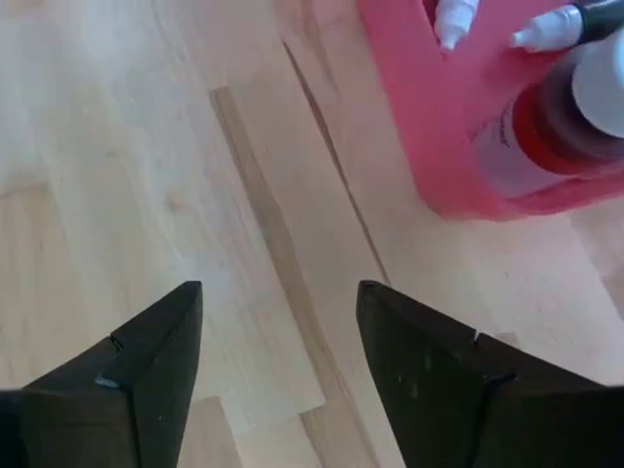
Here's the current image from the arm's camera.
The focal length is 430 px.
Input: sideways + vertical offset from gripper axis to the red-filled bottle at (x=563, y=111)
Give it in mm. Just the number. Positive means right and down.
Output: 75, -47
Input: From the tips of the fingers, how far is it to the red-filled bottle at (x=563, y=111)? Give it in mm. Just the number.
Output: 92
